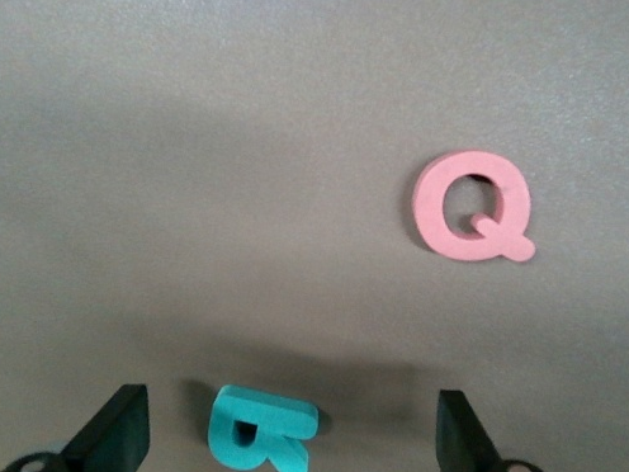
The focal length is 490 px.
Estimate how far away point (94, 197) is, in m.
0.153
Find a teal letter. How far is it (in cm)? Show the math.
Pixel: (258, 425)
Edge pixels: (209, 421), (299, 442)
Apparent size = √((299 − 209)² + (442 − 421)²) = 92 px
Real size ≈ 3.0 cm
Distance from the camera = focal length × real size ÷ apparent size = 490 × 3.0 ÷ 92 = 16.0 cm
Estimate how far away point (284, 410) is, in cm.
15.5
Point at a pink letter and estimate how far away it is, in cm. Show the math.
Pixel: (500, 234)
Edge pixels: (414, 206), (529, 206)
Apparent size = 529 − 414 = 115 px
Real size ≈ 3.3 cm
Distance from the camera = focal length × real size ÷ apparent size = 490 × 3.3 ÷ 115 = 14.1 cm
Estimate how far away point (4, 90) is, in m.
0.149
